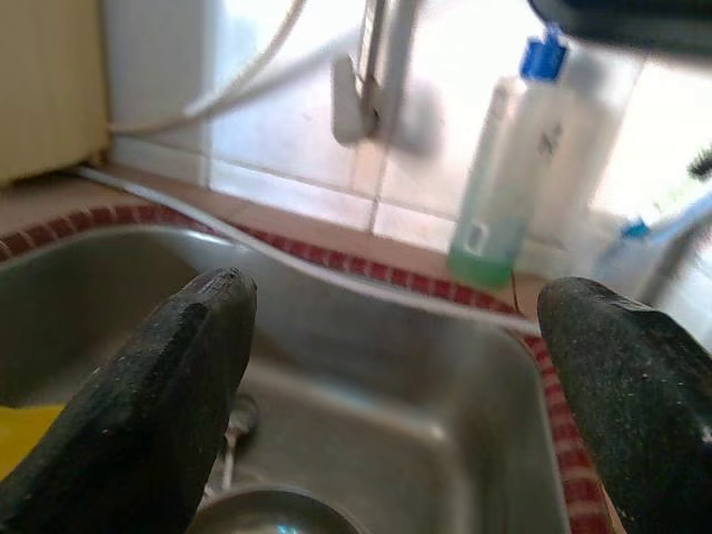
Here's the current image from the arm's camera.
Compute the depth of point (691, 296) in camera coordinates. about 14.6 inches
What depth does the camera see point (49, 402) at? about 14.9 inches
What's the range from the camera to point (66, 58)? about 16.3 inches
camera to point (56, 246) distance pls about 14.6 inches
